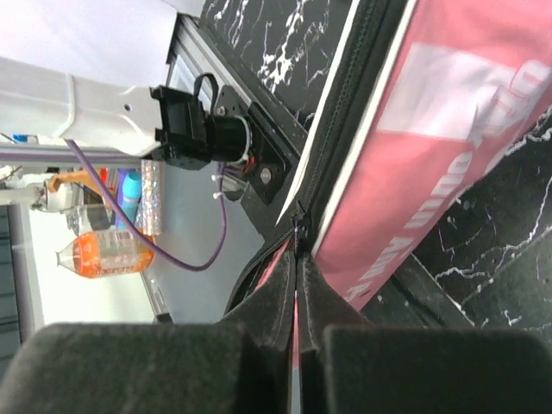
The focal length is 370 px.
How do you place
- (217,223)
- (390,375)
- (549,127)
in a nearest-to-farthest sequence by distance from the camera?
(390,375) < (549,127) < (217,223)

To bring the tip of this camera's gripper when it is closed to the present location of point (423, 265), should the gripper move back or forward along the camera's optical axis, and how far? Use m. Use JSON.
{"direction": "forward", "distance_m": 0.166}

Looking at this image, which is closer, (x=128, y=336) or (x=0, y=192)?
(x=128, y=336)

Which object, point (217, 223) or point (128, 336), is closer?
point (128, 336)

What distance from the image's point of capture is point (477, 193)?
27.4 cm

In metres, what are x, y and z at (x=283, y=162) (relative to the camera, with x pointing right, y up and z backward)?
(0.010, 0.054, -0.457)

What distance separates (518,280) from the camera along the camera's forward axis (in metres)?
0.252

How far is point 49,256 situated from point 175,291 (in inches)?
82.24

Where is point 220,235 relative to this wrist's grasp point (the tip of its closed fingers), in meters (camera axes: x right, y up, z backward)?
(-0.097, -0.024, -0.456)

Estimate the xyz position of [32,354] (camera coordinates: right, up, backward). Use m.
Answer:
(-0.021, -0.013, -0.033)

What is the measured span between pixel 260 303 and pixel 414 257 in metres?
0.263

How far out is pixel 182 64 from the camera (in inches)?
27.40

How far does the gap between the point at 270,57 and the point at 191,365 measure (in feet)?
1.615

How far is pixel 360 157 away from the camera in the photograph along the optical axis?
12.6 cm

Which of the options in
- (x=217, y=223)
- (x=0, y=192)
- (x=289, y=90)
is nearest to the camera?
(x=289, y=90)

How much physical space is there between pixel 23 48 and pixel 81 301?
2034mm

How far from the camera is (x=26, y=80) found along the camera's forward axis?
0.323m

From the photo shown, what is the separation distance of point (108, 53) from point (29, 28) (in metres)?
0.114

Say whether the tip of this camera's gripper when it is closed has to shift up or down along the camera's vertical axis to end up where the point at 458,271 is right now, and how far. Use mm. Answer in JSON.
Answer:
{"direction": "down", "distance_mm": 30}

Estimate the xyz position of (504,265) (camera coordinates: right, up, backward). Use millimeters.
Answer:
(167, -43, -259)

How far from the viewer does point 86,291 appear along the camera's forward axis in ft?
7.768

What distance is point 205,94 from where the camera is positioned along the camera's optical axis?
62.0 centimetres

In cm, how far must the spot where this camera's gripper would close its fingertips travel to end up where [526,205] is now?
19.4

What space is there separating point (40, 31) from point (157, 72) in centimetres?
19.2

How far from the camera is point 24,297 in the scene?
7.375 feet

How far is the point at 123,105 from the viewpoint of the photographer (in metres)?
0.384

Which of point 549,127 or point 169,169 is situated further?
point 169,169
